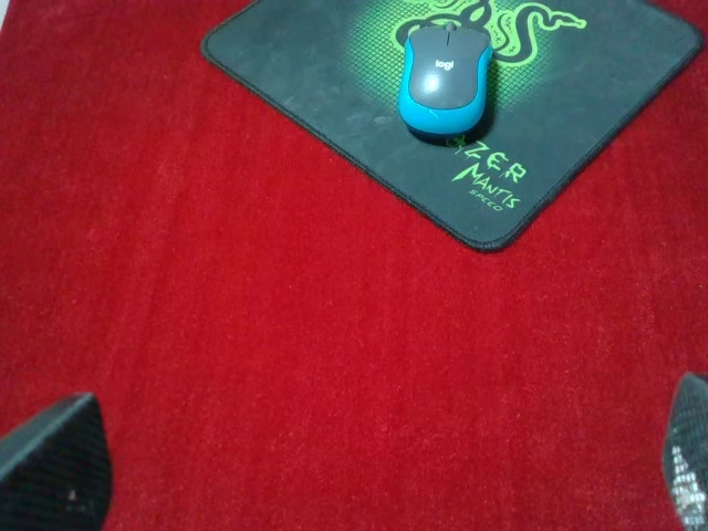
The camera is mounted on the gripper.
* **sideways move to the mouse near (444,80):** Right: 5.0 centimetres.
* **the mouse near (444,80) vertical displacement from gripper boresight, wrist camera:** Up: 2.0 centimetres.
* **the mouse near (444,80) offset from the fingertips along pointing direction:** 32.7 centimetres.
